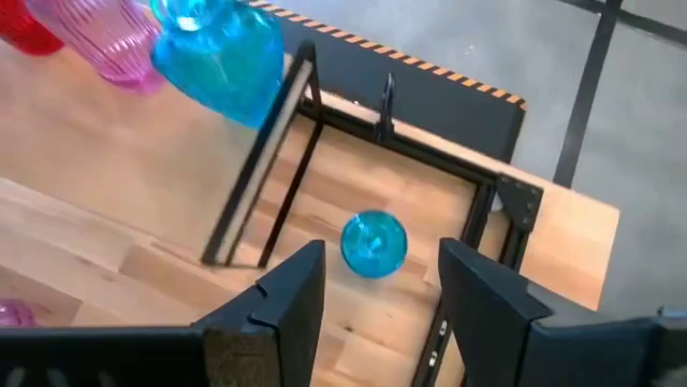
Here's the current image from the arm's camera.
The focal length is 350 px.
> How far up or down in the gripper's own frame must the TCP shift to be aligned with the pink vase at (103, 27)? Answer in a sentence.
The up/down offset of the pink vase at (103, 27) from the tool axis, in the gripper's own frame, is 8 centimetres up.
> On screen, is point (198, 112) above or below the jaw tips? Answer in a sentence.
In the picture, point (198, 112) is above the jaw tips.
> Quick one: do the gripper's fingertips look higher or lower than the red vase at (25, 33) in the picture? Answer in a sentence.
In the picture, the gripper's fingertips appear lower than the red vase at (25, 33).
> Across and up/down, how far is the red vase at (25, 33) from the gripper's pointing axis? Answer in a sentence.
To line the gripper up with the red vase at (25, 33) in its own frame, it should move 29 centimetres to the left and 8 centimetres up.
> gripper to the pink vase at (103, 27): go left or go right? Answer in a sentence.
In this image, the pink vase at (103, 27) sits on the gripper's left.
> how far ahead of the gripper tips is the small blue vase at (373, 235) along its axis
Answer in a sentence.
The approach depth from the fingertips to the small blue vase at (373, 235) is about 22 centimetres.
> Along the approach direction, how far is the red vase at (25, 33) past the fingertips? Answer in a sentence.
In the gripper's forward direction, the gap from the tips to the red vase at (25, 33) measures 23 centimetres.
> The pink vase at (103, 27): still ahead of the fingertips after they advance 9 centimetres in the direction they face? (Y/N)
Y.
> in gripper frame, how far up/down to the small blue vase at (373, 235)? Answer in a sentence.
In the gripper's frame, the vertical correction needed to align with the small blue vase at (373, 235) is 11 centimetres down.
